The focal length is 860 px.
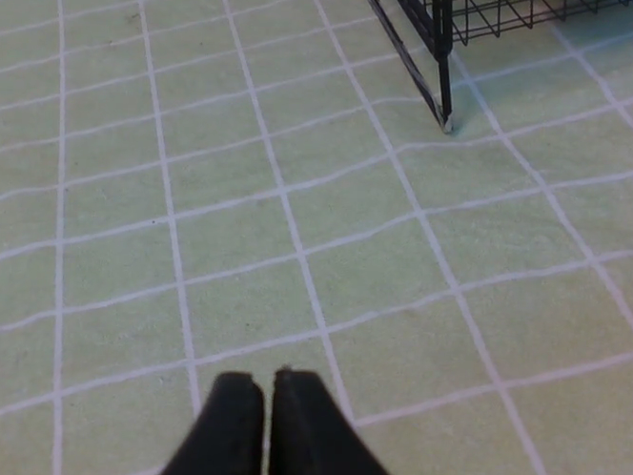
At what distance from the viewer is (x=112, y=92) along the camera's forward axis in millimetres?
434

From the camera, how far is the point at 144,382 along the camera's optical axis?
0.974 ft

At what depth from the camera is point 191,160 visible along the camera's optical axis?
385 millimetres

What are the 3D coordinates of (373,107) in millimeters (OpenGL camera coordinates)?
(26, 59, -394)

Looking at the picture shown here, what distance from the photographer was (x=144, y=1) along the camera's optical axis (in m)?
0.501

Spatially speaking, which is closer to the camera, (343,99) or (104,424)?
(104,424)

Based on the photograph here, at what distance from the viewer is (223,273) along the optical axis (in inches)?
13.02

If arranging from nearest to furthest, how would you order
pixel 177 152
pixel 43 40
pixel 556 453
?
pixel 556 453 → pixel 177 152 → pixel 43 40

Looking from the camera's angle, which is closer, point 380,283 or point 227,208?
point 380,283

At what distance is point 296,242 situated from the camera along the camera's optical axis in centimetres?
33.7

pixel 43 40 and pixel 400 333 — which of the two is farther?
pixel 43 40

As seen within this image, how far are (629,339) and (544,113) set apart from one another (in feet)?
0.400

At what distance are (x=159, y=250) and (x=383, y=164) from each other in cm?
10.0

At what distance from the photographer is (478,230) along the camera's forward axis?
0.329 meters

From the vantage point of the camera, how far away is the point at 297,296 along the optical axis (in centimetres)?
31.7

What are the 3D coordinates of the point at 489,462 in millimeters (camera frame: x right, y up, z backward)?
(51, -66, -260)

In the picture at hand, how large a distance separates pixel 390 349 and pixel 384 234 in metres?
0.056

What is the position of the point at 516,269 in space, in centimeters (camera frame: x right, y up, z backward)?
(7.0, -1.1, -31.3)

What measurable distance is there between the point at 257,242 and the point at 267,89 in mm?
108

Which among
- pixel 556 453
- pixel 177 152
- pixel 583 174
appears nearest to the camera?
pixel 556 453

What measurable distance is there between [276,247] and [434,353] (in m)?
0.079

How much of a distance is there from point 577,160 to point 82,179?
212mm

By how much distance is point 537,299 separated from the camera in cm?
30.2
